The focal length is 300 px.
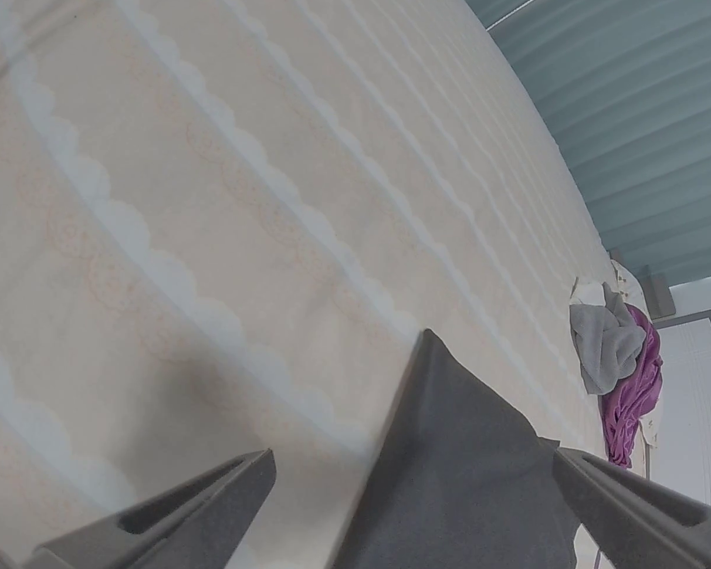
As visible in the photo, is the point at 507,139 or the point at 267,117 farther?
the point at 507,139

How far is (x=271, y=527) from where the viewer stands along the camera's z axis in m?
0.11

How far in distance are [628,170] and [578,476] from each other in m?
1.72

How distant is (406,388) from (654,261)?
6.484ft

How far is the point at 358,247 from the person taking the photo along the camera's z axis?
18.8 centimetres

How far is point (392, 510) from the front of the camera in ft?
0.42

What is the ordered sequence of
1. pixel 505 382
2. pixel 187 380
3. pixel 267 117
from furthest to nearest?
pixel 505 382
pixel 267 117
pixel 187 380

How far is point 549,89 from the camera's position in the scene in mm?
1086

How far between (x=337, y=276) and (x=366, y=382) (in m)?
0.06

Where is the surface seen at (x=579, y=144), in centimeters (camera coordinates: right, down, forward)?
(103.6, -70.8, 115.1)

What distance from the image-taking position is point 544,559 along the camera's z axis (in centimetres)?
17.9

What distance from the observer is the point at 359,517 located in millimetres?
126

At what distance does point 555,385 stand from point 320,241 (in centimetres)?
34.1

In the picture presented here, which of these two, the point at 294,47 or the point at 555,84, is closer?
the point at 294,47

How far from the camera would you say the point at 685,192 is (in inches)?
36.21

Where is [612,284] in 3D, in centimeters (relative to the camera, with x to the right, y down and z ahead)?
(101.7, -2.0, 95.0)

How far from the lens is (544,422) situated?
0.27 metres

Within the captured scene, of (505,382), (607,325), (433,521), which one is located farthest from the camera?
(607,325)

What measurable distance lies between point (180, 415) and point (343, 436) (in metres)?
0.08

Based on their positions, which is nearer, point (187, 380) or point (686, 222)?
point (187, 380)

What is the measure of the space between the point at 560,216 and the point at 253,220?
68.1 cm

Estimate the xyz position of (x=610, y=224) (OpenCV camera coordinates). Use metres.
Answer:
(1.361, -0.359, 1.284)

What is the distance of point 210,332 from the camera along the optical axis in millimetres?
126
